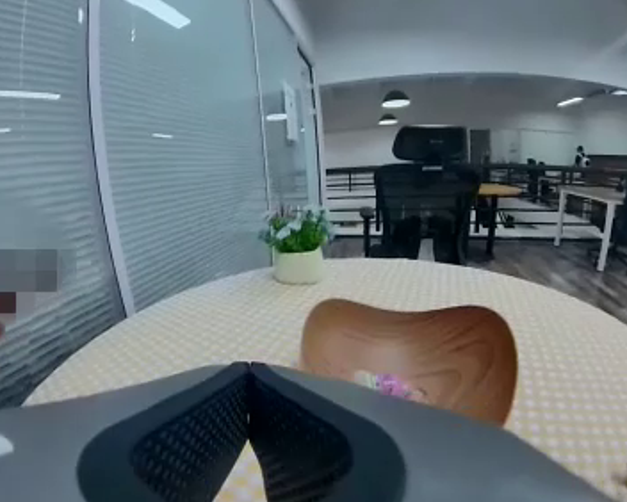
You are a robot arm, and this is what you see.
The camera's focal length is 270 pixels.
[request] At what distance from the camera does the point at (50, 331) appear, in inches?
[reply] 15.8 inches
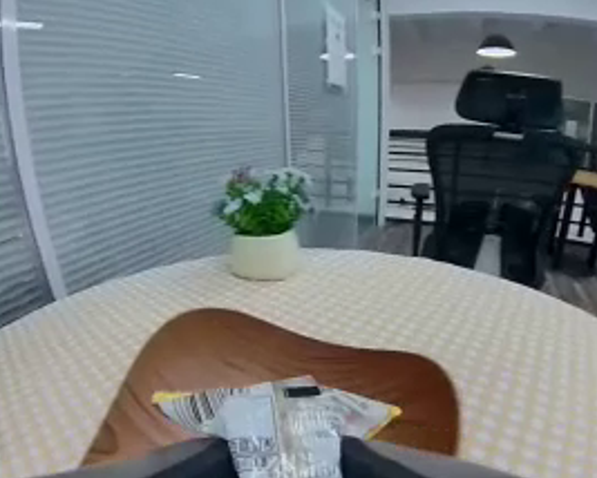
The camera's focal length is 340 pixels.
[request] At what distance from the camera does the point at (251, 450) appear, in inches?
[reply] 3.4 inches
